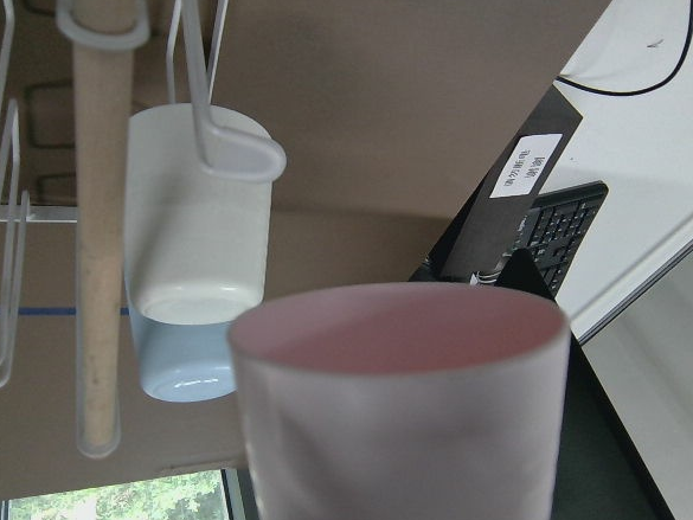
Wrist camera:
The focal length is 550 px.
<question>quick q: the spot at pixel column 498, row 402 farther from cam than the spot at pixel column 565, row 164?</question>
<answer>No.</answer>
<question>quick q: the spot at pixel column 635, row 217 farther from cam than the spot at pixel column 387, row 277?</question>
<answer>Yes.</answer>
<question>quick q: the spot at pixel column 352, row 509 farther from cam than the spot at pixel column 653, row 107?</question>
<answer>No.</answer>
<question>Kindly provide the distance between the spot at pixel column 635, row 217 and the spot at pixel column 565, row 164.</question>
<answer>24 cm.</answer>
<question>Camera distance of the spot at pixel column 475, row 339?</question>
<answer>12 cm.</answer>
